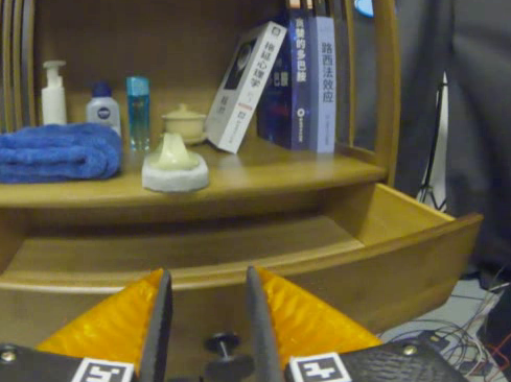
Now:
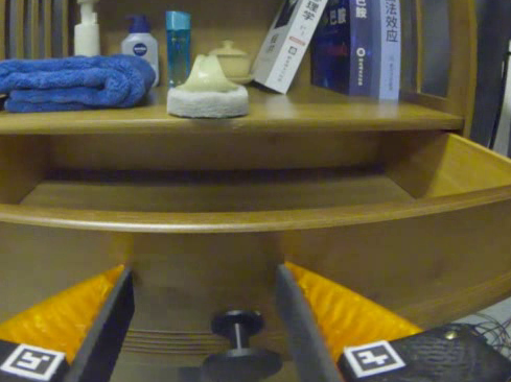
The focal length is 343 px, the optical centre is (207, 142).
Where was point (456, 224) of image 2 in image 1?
[373, 270]
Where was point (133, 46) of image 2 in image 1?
[97, 110]
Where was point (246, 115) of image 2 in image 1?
[207, 186]
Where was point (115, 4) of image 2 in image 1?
[76, 64]
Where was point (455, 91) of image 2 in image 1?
[381, 144]
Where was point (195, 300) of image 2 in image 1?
[189, 329]
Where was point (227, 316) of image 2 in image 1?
[214, 338]
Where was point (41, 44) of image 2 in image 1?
[13, 107]
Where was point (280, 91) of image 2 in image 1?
[231, 151]
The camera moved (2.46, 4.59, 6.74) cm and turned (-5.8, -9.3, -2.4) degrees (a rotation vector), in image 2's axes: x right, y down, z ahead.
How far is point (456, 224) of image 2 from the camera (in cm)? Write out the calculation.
In image 1: (373, 270)
Lens distortion: too large to triangulate
Depth by eye: about 14.3 cm
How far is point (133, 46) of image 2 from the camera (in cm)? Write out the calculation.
In image 1: (97, 110)
Lens distortion: too large to triangulate
Depth by eye: about 53.6 cm
